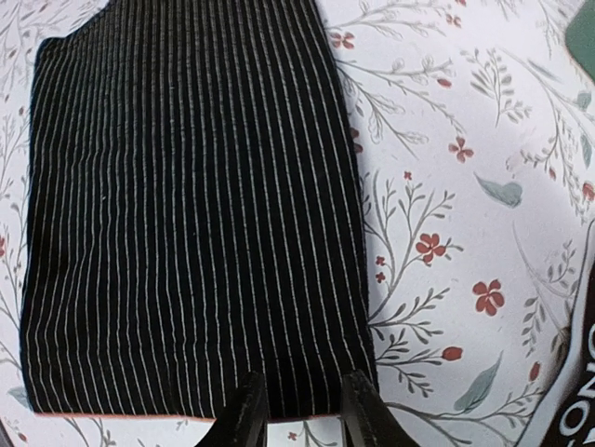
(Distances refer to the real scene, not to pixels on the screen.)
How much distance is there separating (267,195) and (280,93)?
0.163 ft

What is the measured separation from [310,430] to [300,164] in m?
0.112

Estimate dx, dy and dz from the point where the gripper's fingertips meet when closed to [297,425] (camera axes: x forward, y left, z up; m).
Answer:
(0.018, 0.002, -0.031)

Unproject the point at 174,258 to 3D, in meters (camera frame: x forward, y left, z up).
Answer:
(0.124, 0.052, -0.015)

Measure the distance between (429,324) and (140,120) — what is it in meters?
0.161

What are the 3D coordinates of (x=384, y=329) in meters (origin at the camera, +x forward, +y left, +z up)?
(0.119, -0.034, -0.043)

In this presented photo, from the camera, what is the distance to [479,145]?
0.436 feet

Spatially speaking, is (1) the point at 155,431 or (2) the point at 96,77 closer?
(1) the point at 155,431

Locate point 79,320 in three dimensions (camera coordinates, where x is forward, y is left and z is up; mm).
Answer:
(118, 102, -46)

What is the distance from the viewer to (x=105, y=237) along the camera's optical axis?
126 mm

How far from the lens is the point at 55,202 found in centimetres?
13.0

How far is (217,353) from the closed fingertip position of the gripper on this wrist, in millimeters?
41

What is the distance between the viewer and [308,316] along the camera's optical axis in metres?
0.118

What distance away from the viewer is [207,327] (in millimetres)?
118

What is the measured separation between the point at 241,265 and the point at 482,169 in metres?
0.117

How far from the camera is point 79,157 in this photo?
0.447 ft

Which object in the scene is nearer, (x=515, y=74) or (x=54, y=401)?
(x=54, y=401)

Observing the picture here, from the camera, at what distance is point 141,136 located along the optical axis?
0.444 ft

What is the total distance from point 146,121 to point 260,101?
5.7 centimetres

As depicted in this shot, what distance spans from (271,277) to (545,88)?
0.622 ft

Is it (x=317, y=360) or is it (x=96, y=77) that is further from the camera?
(x=96, y=77)

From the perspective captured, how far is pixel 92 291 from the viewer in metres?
0.121

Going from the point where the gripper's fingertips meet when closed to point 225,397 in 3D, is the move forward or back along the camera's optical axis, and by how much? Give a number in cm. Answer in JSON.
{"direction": "forward", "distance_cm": 1.9}

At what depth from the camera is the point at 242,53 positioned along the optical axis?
0.144 m

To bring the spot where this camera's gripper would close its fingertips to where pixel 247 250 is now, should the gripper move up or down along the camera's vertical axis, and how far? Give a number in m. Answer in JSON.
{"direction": "up", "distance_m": 0.041}
